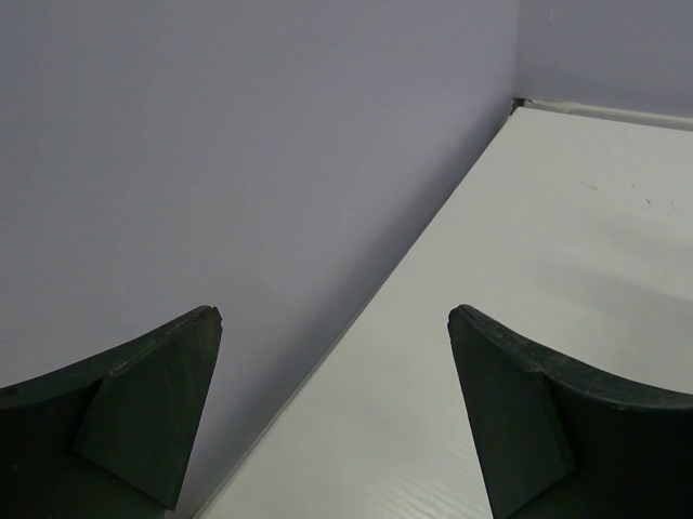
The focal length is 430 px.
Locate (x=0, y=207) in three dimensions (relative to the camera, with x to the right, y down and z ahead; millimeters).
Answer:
(-145, -24, 174)

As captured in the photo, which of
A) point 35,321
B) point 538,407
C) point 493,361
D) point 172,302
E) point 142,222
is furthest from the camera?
point 172,302

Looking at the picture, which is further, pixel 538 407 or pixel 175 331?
pixel 175 331

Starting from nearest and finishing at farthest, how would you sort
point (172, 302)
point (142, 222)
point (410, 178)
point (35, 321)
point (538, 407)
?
point (538, 407) < point (35, 321) < point (142, 222) < point (172, 302) < point (410, 178)

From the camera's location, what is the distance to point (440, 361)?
1.117ft

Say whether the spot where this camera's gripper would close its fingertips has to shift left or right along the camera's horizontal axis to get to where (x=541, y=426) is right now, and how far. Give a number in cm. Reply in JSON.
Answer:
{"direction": "right", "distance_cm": 4.3}

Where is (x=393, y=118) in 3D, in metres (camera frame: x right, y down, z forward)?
(0.040, -0.134, 0.385)

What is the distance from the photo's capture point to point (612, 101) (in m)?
0.537

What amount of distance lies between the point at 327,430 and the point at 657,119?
0.528 meters

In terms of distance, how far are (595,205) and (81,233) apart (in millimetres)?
434

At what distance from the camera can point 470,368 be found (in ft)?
0.415

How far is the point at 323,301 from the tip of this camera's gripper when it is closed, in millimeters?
240

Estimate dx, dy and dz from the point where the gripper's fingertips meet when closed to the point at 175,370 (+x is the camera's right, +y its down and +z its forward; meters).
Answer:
(-0.041, 0.012, -0.035)

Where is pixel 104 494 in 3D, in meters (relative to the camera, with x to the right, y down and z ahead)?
(-0.048, 0.045, 0.082)

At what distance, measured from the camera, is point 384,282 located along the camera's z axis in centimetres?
40.9

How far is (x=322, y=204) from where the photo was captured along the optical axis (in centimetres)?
34.3

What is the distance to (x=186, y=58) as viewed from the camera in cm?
21.5

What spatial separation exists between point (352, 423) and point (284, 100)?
23.7 centimetres

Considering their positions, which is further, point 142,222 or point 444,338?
point 444,338

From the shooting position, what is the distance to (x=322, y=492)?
29.2 centimetres

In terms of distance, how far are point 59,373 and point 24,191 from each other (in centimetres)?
13.5

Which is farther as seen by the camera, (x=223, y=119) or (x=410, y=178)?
(x=410, y=178)

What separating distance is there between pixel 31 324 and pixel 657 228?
0.477 metres

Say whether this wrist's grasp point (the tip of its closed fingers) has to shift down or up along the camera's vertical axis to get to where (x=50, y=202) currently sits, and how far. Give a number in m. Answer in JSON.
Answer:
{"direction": "up", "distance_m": 0.044}

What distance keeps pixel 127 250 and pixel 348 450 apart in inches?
7.98

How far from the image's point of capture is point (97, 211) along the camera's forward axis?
0.205 metres

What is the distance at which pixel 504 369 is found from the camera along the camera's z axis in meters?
0.099
